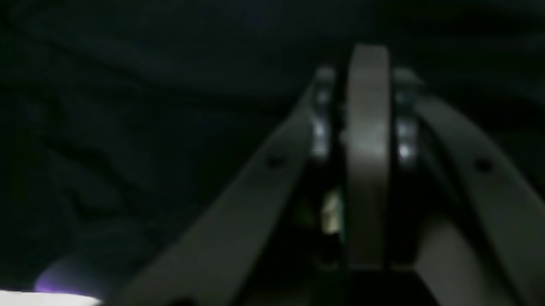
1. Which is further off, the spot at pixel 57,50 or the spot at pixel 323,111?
The spot at pixel 57,50.
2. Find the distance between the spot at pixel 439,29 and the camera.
Around 148 millimeters.
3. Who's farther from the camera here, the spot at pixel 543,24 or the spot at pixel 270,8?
The spot at pixel 270,8.
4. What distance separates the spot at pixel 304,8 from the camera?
Around 159 millimeters.
